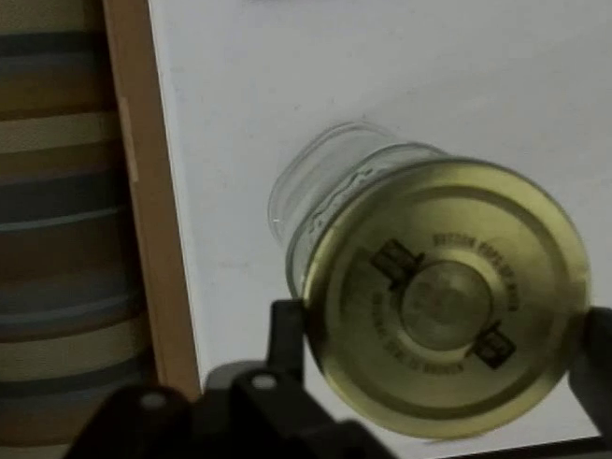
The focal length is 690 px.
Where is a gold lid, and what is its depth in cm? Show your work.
Location: (445, 291)
Endpoints: (404, 433), (485, 164)
Apparent size = √((485 - 404)² + (433 - 164)²) = 281 px
Physical size ≈ 6.5 cm
Distance from the camera = focal length × physical size / apparent size = 690 × 6.5 / 281 = 16.0 cm
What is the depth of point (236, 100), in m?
0.354
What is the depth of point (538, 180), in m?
0.389
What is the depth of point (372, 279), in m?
0.157
